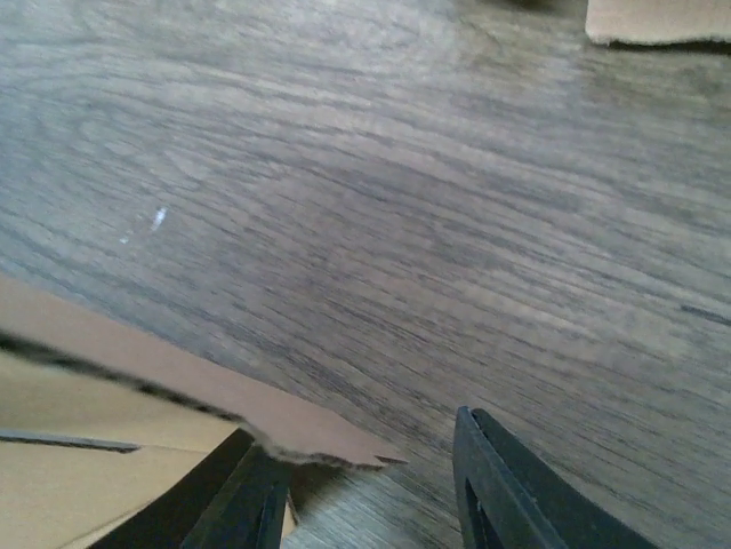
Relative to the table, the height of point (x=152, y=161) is 0.0cm.
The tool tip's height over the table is 3.8cm.
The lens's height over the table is 13.6cm.
